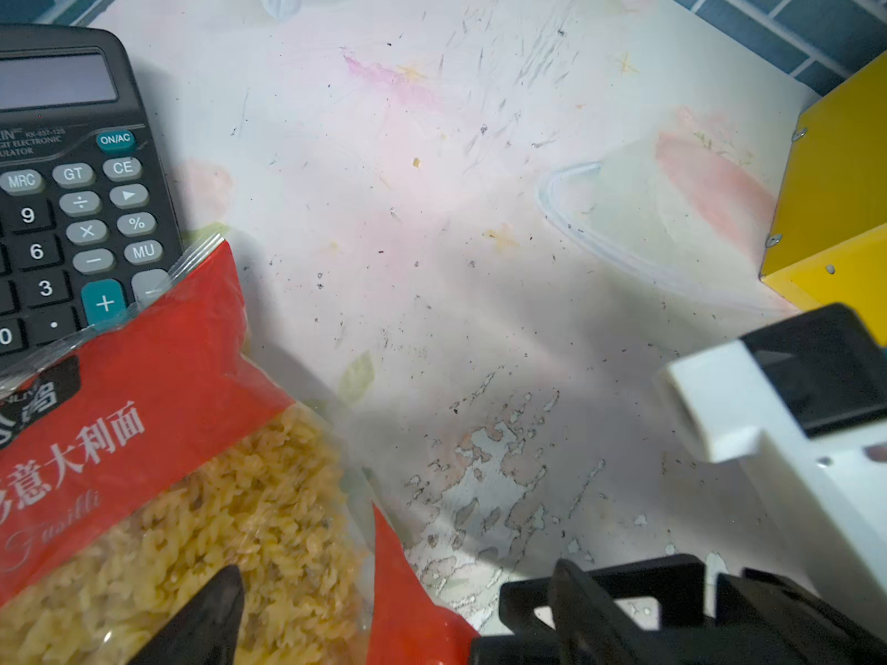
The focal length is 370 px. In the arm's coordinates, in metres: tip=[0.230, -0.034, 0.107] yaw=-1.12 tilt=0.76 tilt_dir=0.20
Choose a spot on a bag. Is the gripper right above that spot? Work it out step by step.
Bag: at (61, 515)
Spot straight below the gripper: (344, 525)
Offset right in the picture ≈ -0.101 m
Offset up in the picture ≈ 0.012 m
Picture right, in the arm's axes = (cos(yaw), sin(yaw)) = (cos(-1.12), sin(-1.12)) = (0.436, -0.900)
Picture up, in the arm's axes = (-sin(yaw), cos(yaw)) = (0.900, 0.436)
Move = offset right × picture right + offset up × picture up = -0.101 × (0.436, -0.900) + 0.012 × (0.900, 0.436) = (-0.033, 0.096) m
Target = tip + move = (0.230, -0.034) + (-0.033, 0.096) = (0.197, 0.062) m
Distance to move = √((-0.033)² + 0.096²) = 0.102 m
Lined up (within 0.02 m)? 0.102 ≥ 0.02, so no
